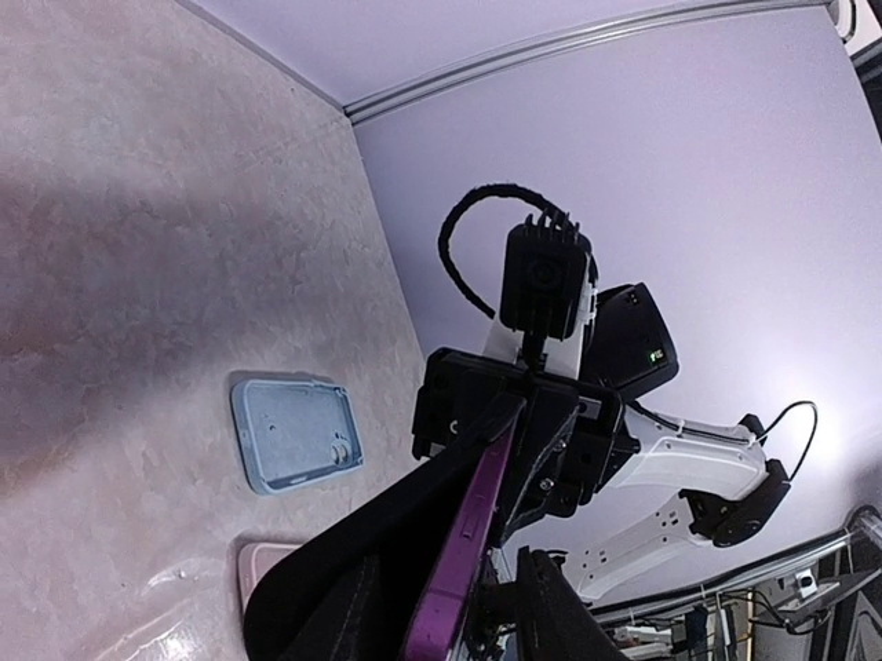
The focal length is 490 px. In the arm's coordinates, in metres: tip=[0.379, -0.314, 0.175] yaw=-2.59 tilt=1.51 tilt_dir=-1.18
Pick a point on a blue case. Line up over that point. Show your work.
Blue case: at (295, 426)
Spot straight below the gripper: (58, 592)
Offset right in the picture ~ 0.108 m
Offset up in the picture ~ 0.193 m
Picture right, in the arm's axes = (cos(yaw), sin(yaw)) = (cos(-2.59), sin(-2.59)) = (-0.852, -0.524)
Picture up, in the arm's axes = (-sin(yaw), cos(yaw)) = (0.524, -0.852)
Move = offset right * picture right + offset up * picture up = 0.108 * (-0.852, -0.524) + 0.193 * (0.524, -0.852) = (0.009, -0.221) m
Goal = tip + move = (0.379, -0.314) + (0.009, -0.221) = (0.388, -0.535) m
Distance to move = sqrt(0.009**2 + (-0.221)**2) = 0.221 m
Lined up before the move (within 0.02 m)? 0.221 >= 0.02, so no
